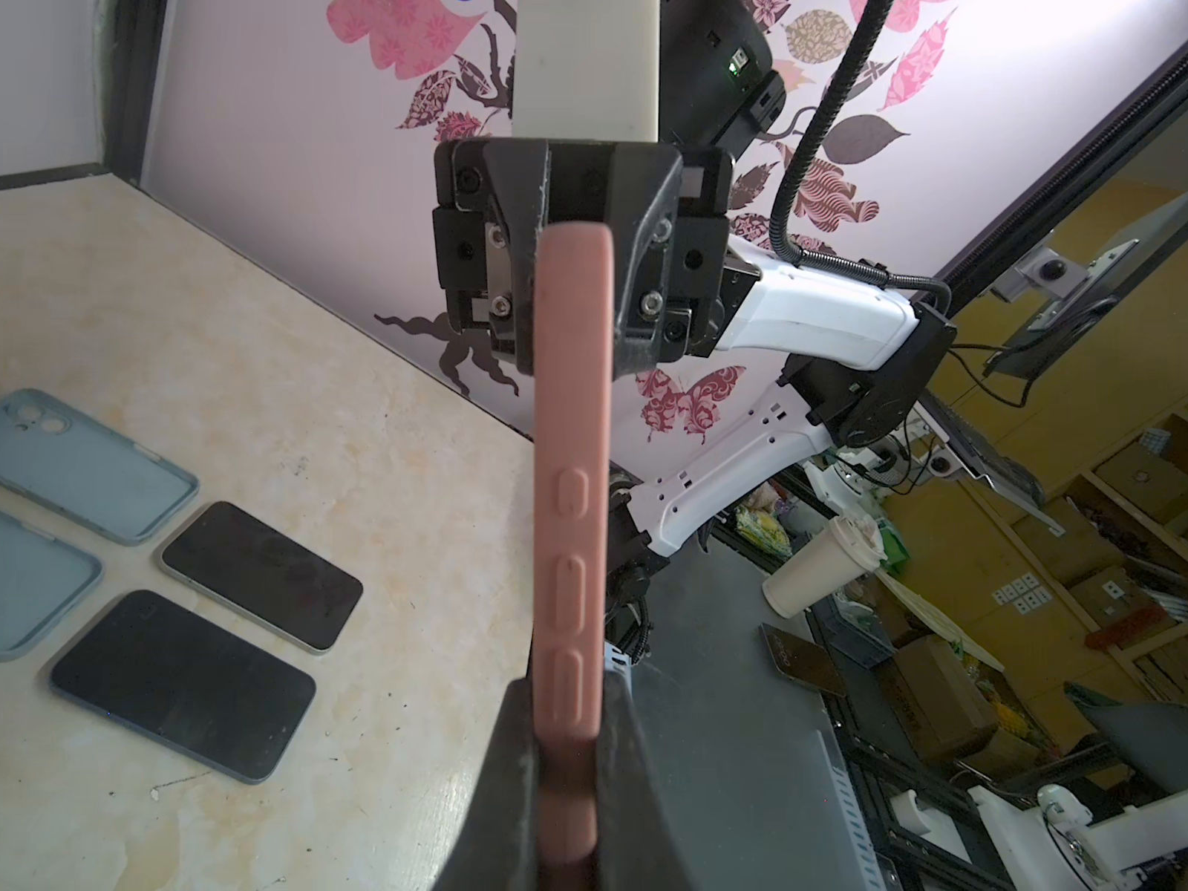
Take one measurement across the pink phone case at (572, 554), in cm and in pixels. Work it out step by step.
Real span ≈ 1.0 cm
Edges: (534, 554), (605, 555)
Span in the image = √((605 − 534)² + (555 − 554)²) = 71 px
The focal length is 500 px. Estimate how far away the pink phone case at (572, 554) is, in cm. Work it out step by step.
Depth = focal length × real span / span in the image = 500 × 1.0 / 71 = 7.0 cm
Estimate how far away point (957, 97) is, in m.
0.592
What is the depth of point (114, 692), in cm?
31.8
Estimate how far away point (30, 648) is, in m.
0.314
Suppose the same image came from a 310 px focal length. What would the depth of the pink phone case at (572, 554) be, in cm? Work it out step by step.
Depth = focal length × real span / span in the image = 310 × 1.0 / 71 = 4.4 cm
